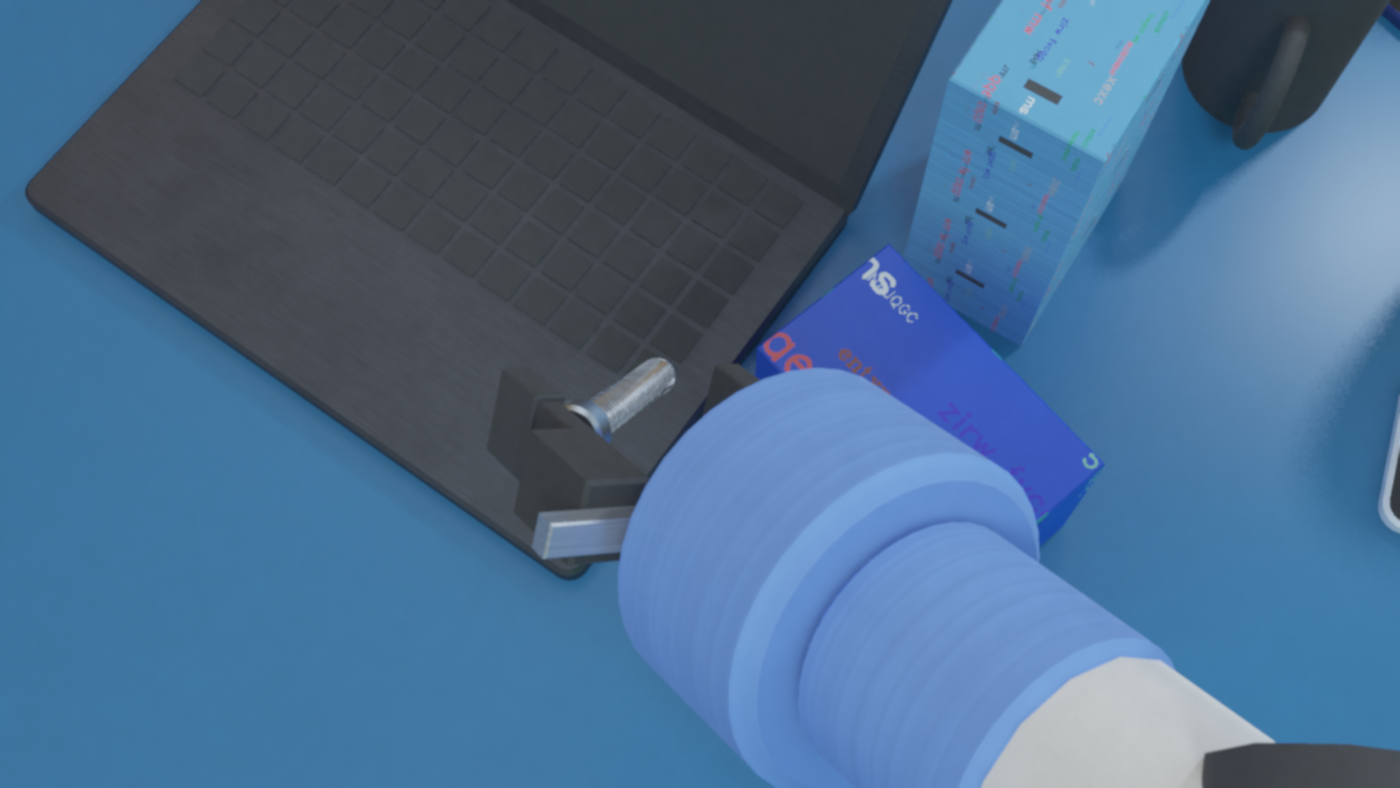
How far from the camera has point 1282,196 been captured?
0.750 m

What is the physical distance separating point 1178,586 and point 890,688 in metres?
0.410

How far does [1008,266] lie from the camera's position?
672 mm

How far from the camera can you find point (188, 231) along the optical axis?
2.403 ft

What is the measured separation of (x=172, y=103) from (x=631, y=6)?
208 mm

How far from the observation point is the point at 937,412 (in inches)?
24.78

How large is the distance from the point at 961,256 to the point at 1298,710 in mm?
222

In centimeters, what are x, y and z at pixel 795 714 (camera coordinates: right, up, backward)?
(1.9, -6.4, -33.9)

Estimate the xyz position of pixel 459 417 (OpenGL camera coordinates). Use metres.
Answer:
(-0.099, -0.010, -0.702)

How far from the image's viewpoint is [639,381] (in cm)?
44.1

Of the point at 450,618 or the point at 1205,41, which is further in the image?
the point at 1205,41

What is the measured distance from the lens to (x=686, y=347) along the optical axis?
0.712m

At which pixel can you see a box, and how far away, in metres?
(1038, 147), 0.589 metres

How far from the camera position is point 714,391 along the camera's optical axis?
1.463 ft

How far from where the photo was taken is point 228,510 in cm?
70.0

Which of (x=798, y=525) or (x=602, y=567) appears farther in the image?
(x=602, y=567)

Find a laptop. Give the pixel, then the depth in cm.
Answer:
[489,198], 73.8 cm

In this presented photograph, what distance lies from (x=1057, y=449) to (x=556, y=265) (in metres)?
0.229

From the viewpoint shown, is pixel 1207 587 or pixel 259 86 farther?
pixel 259 86
